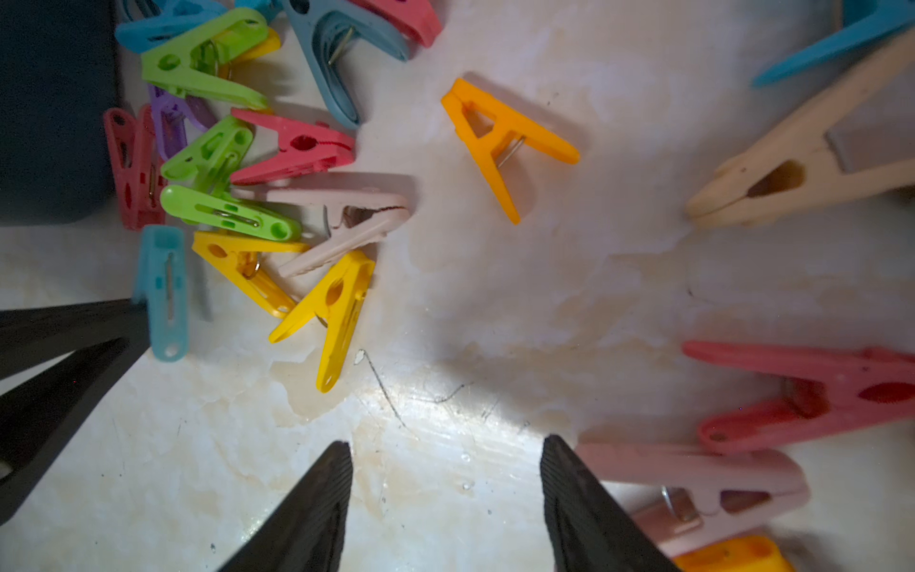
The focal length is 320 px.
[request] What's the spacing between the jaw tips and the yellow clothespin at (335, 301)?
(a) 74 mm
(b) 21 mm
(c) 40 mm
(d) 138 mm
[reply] a
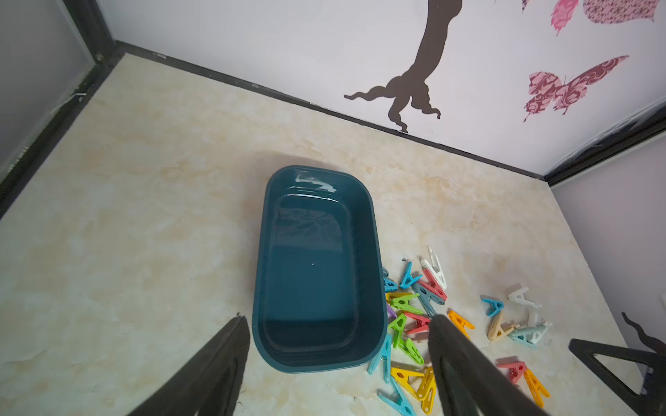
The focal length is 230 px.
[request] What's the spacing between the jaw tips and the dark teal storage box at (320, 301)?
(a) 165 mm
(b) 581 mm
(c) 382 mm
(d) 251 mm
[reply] d
